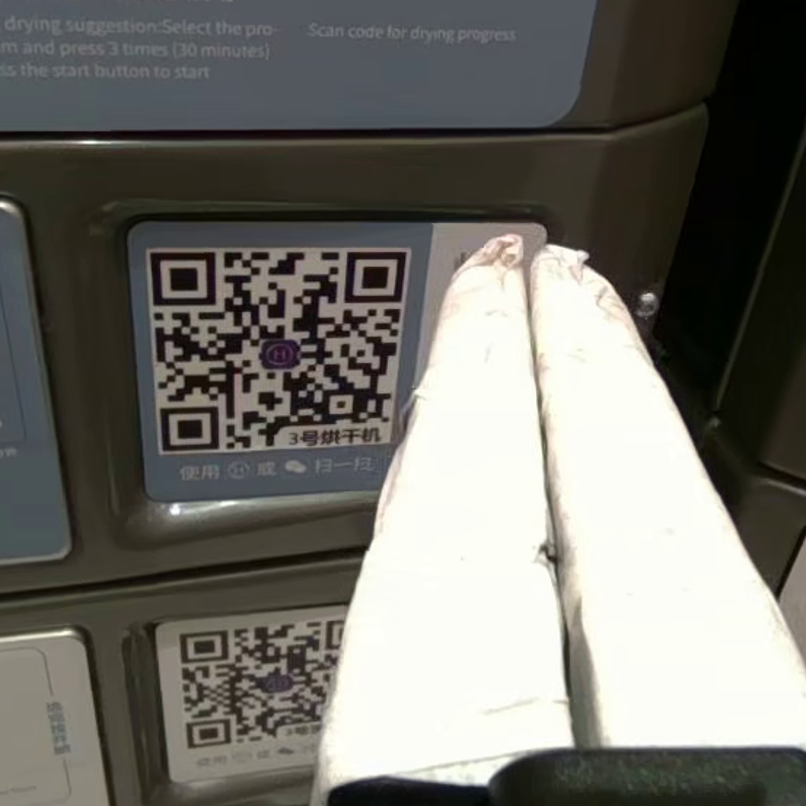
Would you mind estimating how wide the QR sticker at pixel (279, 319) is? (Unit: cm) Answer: 6.3 cm
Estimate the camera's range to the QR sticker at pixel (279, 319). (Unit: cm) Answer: 23.6 cm
